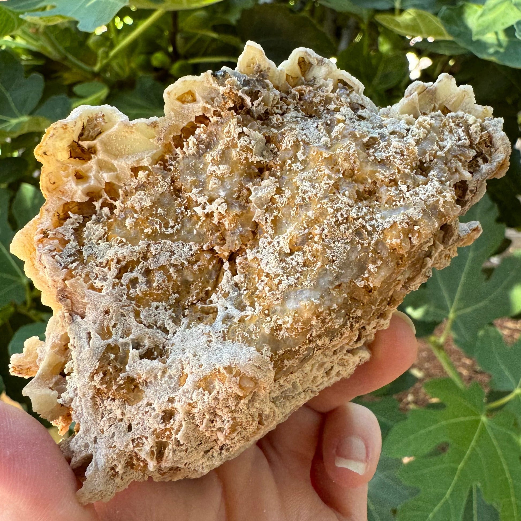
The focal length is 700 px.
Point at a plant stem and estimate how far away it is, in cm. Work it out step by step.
Location: (131, 37)
Endpoints: (95, 70), (162, 9)
Size in pixels = sqrt((162 - 95)^2 + (70 - 9)^2) = 91 px
Physical size ≈ 5.5 cm
Depth = focal length * physical size / size in pixels = 700 * 5.5 / 91 = 42.3 cm
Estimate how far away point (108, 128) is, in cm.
29.3
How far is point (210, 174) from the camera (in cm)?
29.2
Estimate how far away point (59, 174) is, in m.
0.295
